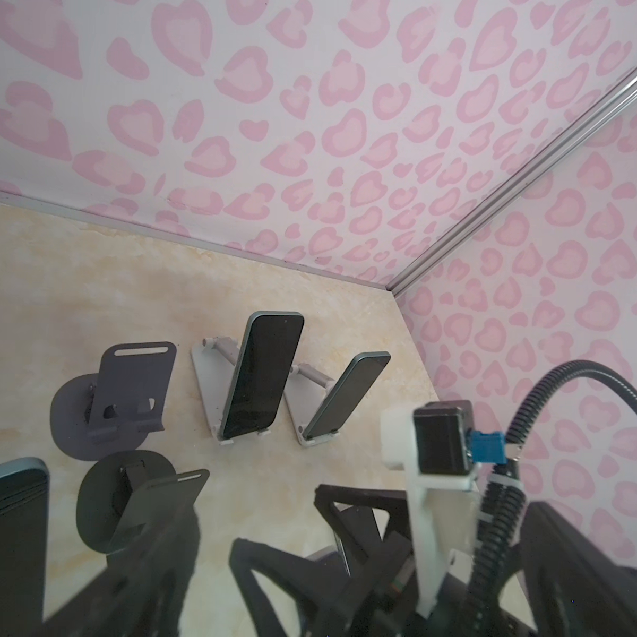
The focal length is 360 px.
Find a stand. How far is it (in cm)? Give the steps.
Location: (108, 405)
Edges: (52, 401), (164, 401)
Size in pixels = 164 - 52 = 112 px
True size ~ 10.4 cm
Distance from the camera = focal length * true size / size in pixels = 360 * 10.4 / 112 = 33.4 cm
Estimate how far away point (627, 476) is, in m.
0.63
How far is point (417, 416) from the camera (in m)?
0.18
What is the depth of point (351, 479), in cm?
51.9
